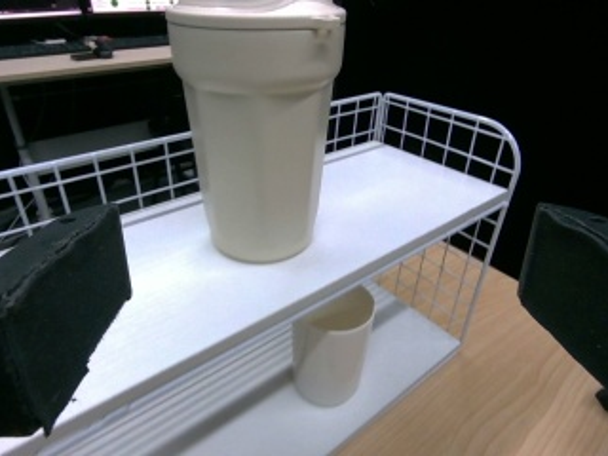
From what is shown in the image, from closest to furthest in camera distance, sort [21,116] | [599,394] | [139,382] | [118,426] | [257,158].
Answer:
[139,382], [257,158], [118,426], [599,394], [21,116]

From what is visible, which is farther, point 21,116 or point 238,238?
point 21,116

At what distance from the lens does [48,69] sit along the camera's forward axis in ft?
4.17

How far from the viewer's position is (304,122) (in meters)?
0.21

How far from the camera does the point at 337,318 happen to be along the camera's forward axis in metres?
0.37

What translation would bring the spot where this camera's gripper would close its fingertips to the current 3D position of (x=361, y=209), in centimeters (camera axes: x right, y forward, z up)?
(3.7, 20.5, 1.6)

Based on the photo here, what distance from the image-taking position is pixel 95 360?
191mm

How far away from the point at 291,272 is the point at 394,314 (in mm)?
273

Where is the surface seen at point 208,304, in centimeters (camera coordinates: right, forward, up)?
(-5.3, 22.4, -4.2)

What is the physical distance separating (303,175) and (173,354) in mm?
114

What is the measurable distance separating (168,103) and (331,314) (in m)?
2.29

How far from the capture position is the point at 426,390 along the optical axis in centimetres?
42.0

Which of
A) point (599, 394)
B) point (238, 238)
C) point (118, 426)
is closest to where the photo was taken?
point (238, 238)

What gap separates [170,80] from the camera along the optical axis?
231.4 cm

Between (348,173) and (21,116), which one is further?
(21,116)

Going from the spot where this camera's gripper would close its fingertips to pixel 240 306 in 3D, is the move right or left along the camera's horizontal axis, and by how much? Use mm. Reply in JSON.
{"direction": "left", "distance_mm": 42}

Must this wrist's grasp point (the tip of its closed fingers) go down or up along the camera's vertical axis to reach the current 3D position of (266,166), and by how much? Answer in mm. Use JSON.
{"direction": "up", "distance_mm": 35}

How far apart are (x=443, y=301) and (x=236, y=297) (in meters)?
0.38

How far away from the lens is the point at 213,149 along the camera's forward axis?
218mm

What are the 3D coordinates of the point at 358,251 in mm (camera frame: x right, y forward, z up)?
(35, 270, -15)

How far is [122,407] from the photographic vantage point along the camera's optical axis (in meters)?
0.18

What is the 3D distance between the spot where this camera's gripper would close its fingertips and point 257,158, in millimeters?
113

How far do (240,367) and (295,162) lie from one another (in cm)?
26.5

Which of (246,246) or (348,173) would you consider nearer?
(246,246)

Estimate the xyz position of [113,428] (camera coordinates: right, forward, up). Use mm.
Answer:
(-166, 352, -174)

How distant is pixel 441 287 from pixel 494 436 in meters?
0.21

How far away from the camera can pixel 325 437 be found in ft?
1.16
